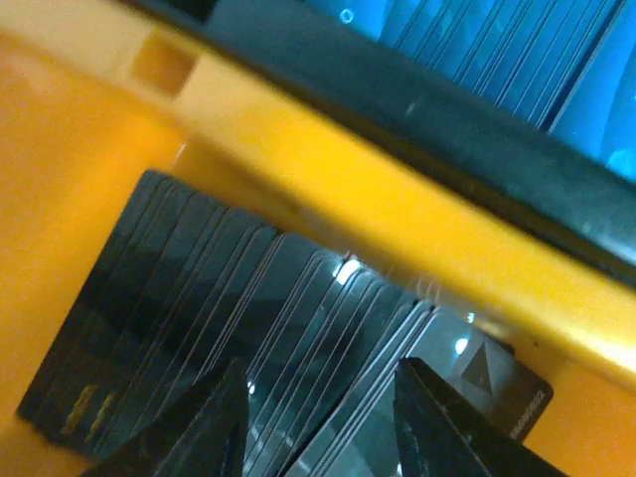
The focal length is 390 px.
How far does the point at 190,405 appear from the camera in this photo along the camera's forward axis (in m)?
0.069

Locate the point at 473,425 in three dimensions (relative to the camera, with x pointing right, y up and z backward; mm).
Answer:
(25, -30, -62)

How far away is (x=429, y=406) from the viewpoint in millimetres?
74

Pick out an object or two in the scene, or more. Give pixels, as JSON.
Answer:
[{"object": "black credit cards", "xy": [200, 299]}]

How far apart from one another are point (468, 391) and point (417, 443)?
0.039m

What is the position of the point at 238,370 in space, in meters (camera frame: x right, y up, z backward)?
(-0.018, -0.031, -0.093)

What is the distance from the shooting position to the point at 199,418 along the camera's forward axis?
0.067 metres

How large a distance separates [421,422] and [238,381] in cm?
4.2

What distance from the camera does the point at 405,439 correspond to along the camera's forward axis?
8.9 centimetres

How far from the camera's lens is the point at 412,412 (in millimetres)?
86

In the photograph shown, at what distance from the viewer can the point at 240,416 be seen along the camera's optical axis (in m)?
0.095

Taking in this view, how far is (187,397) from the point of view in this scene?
2.81 inches

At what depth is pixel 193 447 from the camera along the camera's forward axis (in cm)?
6.5
